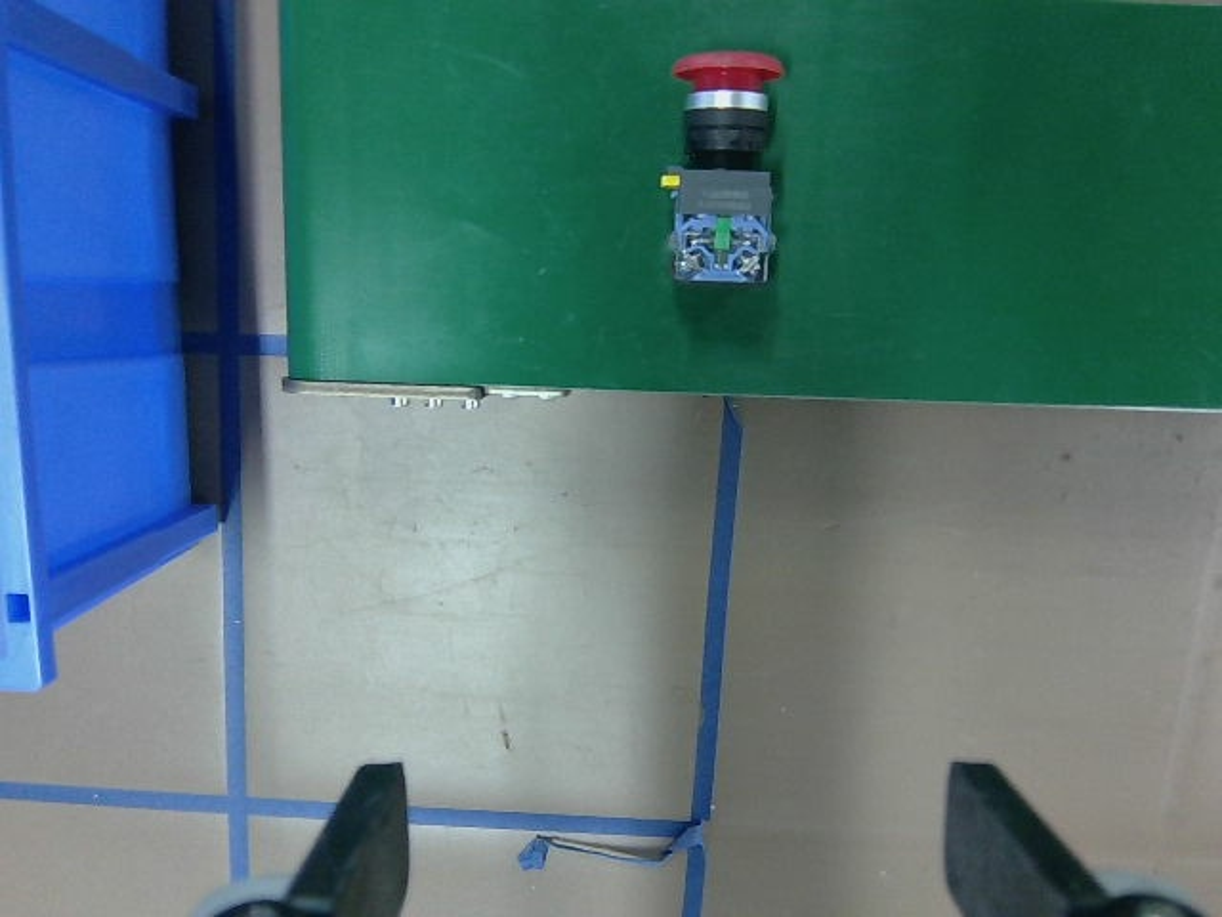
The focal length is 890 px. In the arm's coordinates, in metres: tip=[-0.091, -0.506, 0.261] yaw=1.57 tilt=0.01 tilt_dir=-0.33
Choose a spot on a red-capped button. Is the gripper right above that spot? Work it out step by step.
Red-capped button: at (711, 67)
Going straight down, the gripper lands at: (648, 510)
Gap right in the image ~ 0.024 m
Gap up in the image ~ 0.177 m
Image right, in the arm's axes = (cos(yaw), sin(yaw)) = (cos(1.57), sin(1.57)) = (0.001, 1.000)
Image up, in the arm's axes = (-sin(yaw), cos(yaw)) = (-1.000, 0.001)
Move = gap right * image right + gap up * image up = 0.024 * (0.001, 1.000) + 0.177 * (-1.000, 0.001) = (-0.177, 0.024) m
New position = tip + move = (-0.091, -0.506) + (-0.177, 0.024) = (-0.268, -0.482) m
Distance to move = sqrt((-0.177)**2 + 0.024**2) = 0.179 m
Lined up (within 0.02 m)? 0.179 >= 0.02, so no
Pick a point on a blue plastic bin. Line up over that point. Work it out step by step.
Blue plastic bin: at (96, 488)
Going straight down, the gripper lands at: (648, 510)
Gap right in the image ~ -0.216 m
Gap up in the image ~ 0.029 m
Image right, in the arm's axes = (cos(yaw), sin(yaw)) = (cos(1.57), sin(1.57)) = (0.001, 1.000)
Image up, in the arm's axes = (-sin(yaw), cos(yaw)) = (-1.000, 0.001)
Move = gap right * image right + gap up * image up = -0.216 * (0.001, 1.000) + 0.029 * (-1.000, 0.001) = (-0.029, -0.216) m
New position = tip + move = (-0.091, -0.506) + (-0.029, -0.216) = (-0.120, -0.722) m
Distance to move = sqrt((-0.029)**2 + (-0.216)**2) = 0.218 m
Lined up before the move (within 0.02 m)? 0.218 >= 0.02, so no
